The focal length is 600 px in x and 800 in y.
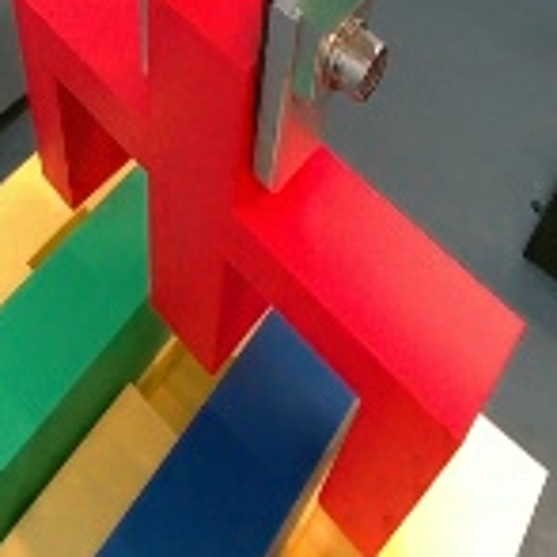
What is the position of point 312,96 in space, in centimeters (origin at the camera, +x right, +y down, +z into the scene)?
(0.6, -2.6, 11.4)

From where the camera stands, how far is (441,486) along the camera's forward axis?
223 millimetres

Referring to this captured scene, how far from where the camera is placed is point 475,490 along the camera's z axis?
22.4cm

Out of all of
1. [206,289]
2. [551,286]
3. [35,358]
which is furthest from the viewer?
[551,286]

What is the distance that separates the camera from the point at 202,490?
0.177 metres

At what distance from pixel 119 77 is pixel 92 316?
72 mm

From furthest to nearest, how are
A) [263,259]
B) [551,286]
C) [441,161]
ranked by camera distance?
[441,161] → [551,286] → [263,259]

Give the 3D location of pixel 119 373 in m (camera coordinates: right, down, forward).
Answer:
(-0.059, 0.026, 0.216)

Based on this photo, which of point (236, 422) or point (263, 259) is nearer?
point (263, 259)

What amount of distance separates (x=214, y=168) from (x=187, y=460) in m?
0.074

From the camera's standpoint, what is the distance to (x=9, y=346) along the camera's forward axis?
193mm

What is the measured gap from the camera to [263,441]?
187 mm

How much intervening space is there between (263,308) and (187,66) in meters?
0.086

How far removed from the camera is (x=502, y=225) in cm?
35.5

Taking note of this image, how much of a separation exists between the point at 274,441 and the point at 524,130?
0.915 feet

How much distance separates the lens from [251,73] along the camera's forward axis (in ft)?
0.387

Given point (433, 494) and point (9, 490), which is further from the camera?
point (433, 494)

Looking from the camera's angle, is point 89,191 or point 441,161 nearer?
point 89,191

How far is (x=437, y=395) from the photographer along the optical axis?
131mm

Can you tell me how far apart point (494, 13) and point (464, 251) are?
180mm

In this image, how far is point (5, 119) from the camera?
346 mm

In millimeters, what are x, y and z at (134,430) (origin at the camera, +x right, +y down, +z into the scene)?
(-53, 41, 215)

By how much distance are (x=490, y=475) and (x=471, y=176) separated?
0.177 m
